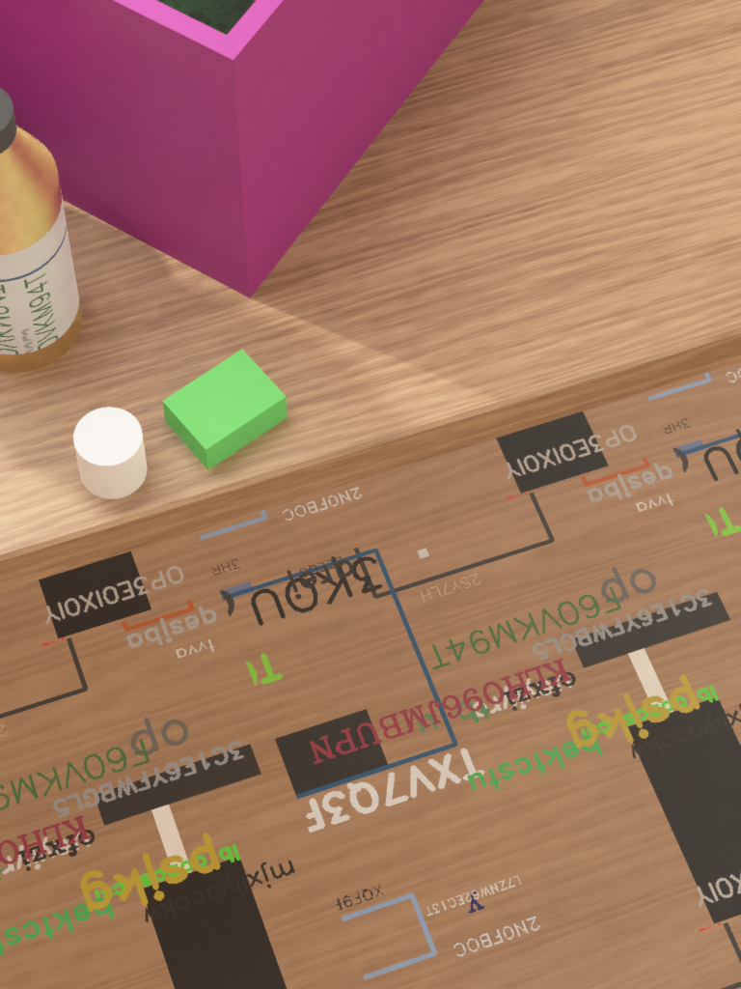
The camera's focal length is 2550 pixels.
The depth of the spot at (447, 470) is 2.04 m.
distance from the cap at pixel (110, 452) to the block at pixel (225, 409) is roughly 0.06 m
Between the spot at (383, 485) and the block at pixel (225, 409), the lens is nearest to the block at pixel (225, 409).
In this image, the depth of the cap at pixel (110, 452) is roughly 1.11 m.
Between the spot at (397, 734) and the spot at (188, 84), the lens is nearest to the spot at (188, 84).
